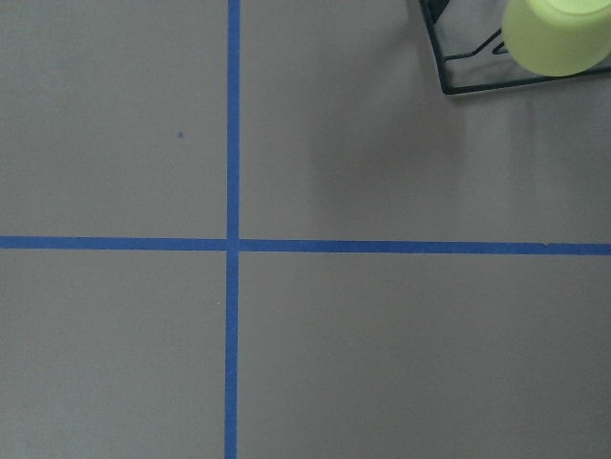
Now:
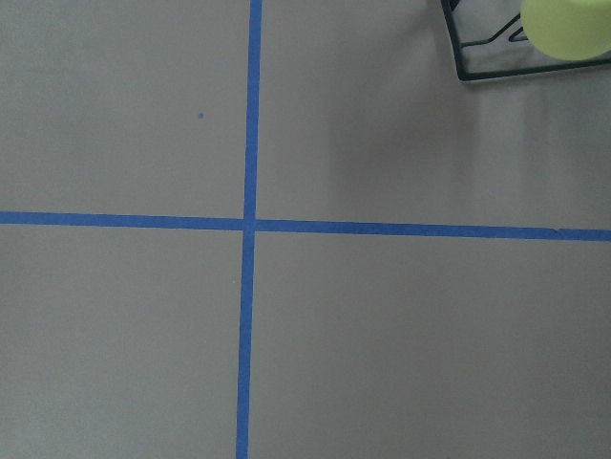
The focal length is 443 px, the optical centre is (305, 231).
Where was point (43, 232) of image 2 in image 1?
[24, 257]
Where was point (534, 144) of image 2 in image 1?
[521, 158]
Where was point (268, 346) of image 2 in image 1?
[254, 368]
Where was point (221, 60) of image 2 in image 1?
[201, 79]
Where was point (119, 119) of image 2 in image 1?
[99, 140]
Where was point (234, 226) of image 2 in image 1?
[217, 246]
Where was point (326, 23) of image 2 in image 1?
[308, 39]
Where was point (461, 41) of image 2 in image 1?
[444, 55]
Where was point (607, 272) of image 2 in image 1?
[598, 286]
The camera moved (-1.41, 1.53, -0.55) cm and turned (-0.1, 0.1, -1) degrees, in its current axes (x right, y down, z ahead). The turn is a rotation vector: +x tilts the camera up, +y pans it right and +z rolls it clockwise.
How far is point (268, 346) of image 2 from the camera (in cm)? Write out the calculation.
Match in image 1: (254, 368)
Lens distortion: small
With the camera's turn undone = (254, 368) rotated by (0.1, -0.1, 1) degrees = (251, 366)
Parallax in y = 366 - 346 = 20 px
Pixels from centre = 366 - 231 = 135 px
Depth = (focal length * move down - pixels from centre * move ahead) / parallax = (443 * 1.53 - 135 * (-0.55)) / 20 = (677.79 - (-74.25)) / 20 = 752.04 / 20 = 37.6 cm
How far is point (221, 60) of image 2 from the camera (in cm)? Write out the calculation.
Match in image 1: (201, 79)
Lens distortion: small
With the camera's turn undone = (201, 79) rotated by (0.1, -0.1, 1) degrees = (203, 76)
Parallax in x = 203 - 221 = -18 px
Pixels from centre = 203 - 305 = -102 px
Depth = (focal length * move right - pixels from centre * move ahead) / parallax = (443 * (-1.41) - (-102) * (-0.55)) / (-18) = (-624.63 - 56.1) / (-18) = -680.73 / (-18) = 37.8 cm
